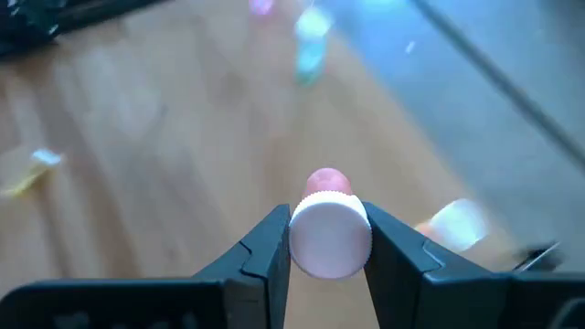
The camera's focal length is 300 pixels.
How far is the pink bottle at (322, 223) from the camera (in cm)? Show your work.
Real size ≈ 2.4 cm
Opposite edges: (289, 223), (368, 223)
Apparent size = 368 - 289 = 79 px
Depth = focal length × real size / apparent size = 300 × 2.4 / 79 = 9.1 cm
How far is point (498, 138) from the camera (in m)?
1.456
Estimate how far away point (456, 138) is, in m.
1.441
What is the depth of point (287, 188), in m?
0.255
